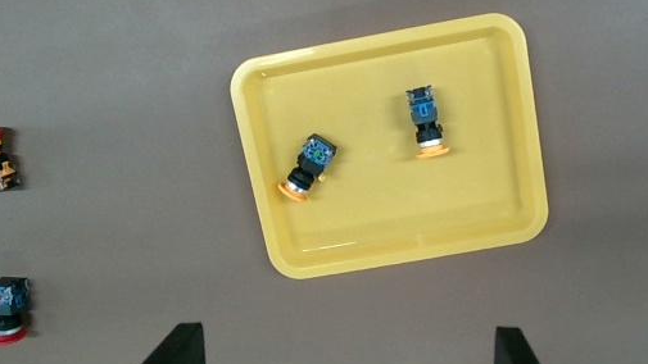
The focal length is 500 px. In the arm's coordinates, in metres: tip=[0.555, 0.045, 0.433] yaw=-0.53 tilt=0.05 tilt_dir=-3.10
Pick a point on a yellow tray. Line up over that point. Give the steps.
Yellow tray: pixel (386, 206)
Spot straight below the gripper: (389, 157)
Offset right in the image ≈ -0.004 m
Offset up in the image ≈ -0.061 m
Image right, in the arm's axes = (cos(yaw), sin(yaw)) = (cos(-0.53), sin(-0.53)) = (0.863, -0.506)
Image up, in the arm's axes = (-sin(yaw), cos(yaw)) = (0.506, 0.863)
Move = offset right * image right + offset up * image up = -0.004 * (0.863, -0.506) + (-0.061) * (0.506, 0.863) = (-0.034, -0.051) m
New position = tip + move = (0.555, 0.045) + (-0.034, -0.051) = (0.521, -0.006) m
Distance to move = sqrt((-0.034)^2 + (-0.051)^2) = 0.061 m
Lined up to begin with (within 0.02 m)? 0.061 >= 0.02, so no
